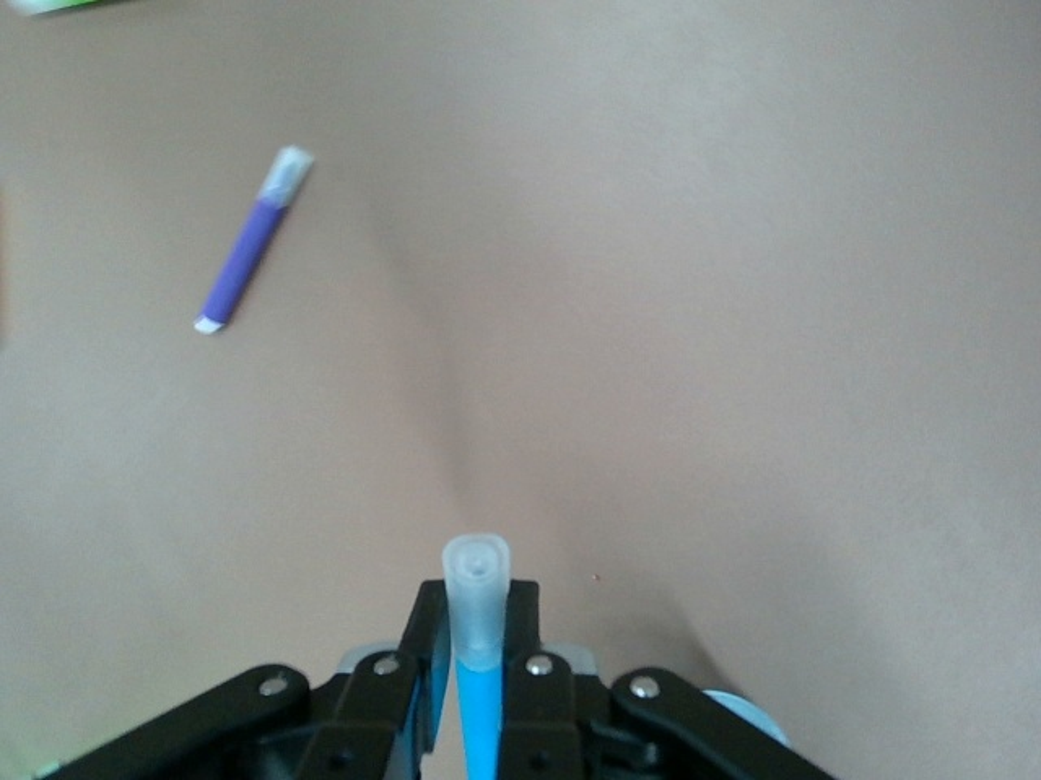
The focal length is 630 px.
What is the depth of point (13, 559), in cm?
50.5
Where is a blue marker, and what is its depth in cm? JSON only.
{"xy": [290, 166], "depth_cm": 38.0}
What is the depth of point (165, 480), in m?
0.447
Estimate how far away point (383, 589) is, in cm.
40.3
